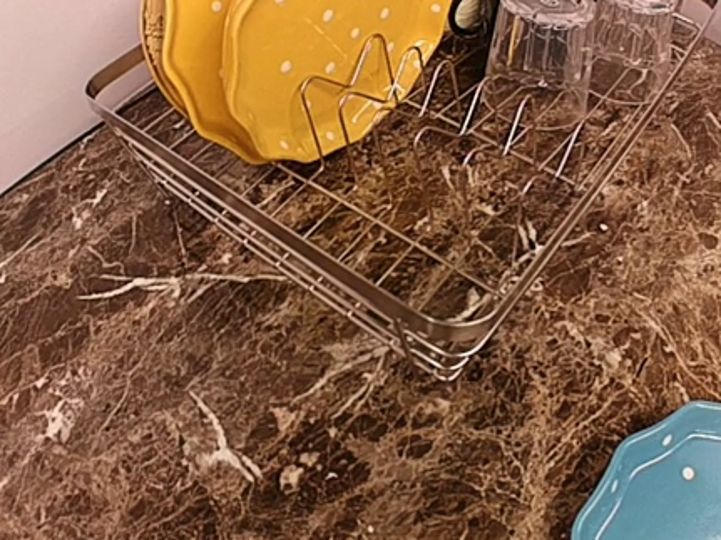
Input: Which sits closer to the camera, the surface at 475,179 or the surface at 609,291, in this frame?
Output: Measured from the camera, the closer of the surface at 475,179 and the surface at 609,291 is the surface at 609,291.
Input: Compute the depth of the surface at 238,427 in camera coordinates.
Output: Seen from the camera, the surface at 238,427 lies at a depth of 318mm.
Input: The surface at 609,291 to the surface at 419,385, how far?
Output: The real-world distance between the surface at 609,291 and the surface at 419,385 is approximately 142mm.
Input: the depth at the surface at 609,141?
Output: The surface at 609,141 appears at a camera distance of 431mm.
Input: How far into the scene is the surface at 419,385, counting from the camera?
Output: Along the camera's viewing axis, the surface at 419,385 is 325mm out.
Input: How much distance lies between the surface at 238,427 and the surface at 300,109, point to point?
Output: The straight-line distance between the surface at 238,427 and the surface at 300,109 is 204mm.
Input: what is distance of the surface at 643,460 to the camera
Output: The range from the camera to the surface at 643,460 is 269mm.
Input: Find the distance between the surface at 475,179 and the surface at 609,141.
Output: The segment joining the surface at 475,179 and the surface at 609,141 has a length of 125mm.
